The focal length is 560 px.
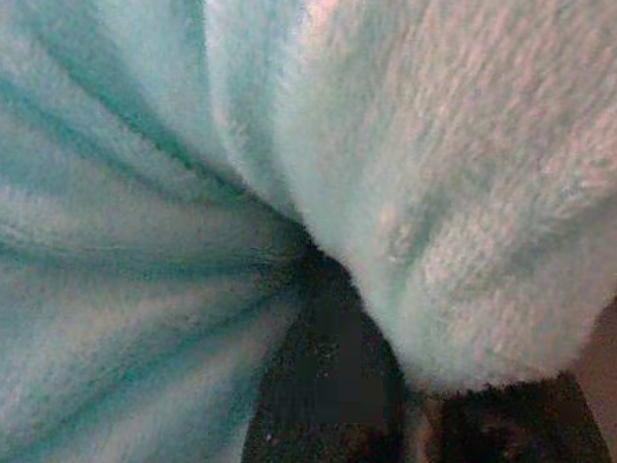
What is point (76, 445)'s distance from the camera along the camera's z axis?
0.07 meters

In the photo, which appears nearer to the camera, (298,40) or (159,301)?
(298,40)

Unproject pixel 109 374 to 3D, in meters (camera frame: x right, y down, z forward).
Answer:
(-0.026, 0.019, 0.076)

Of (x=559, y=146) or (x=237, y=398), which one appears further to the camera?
(x=237, y=398)

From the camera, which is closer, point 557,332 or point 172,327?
point 557,332

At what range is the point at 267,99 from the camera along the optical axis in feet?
0.20

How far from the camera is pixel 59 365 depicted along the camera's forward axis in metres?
0.07

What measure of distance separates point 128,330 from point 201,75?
0.04 metres

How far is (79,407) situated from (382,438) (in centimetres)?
4.0

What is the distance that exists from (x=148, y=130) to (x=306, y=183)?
22mm

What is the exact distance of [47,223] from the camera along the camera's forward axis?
73 mm

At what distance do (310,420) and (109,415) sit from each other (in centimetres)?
2.9

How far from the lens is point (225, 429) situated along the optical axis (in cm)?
8.0

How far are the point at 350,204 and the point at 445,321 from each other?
1.6cm

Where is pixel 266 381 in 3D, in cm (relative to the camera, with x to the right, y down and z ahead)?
(-0.5, 1.8, 7.0)

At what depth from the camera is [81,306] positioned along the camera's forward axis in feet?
0.25

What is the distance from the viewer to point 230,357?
0.271ft

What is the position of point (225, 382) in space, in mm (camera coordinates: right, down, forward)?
(-12, 21, 81)

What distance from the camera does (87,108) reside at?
0.07 m

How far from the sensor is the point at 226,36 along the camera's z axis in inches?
2.37
